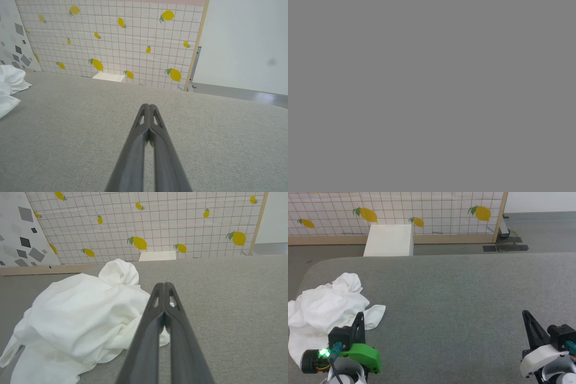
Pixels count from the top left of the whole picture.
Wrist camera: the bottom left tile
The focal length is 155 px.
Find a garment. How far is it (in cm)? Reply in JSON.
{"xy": [83, 320], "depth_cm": 18.0}
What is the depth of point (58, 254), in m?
1.03
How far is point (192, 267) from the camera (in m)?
0.41
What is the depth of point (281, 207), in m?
0.97
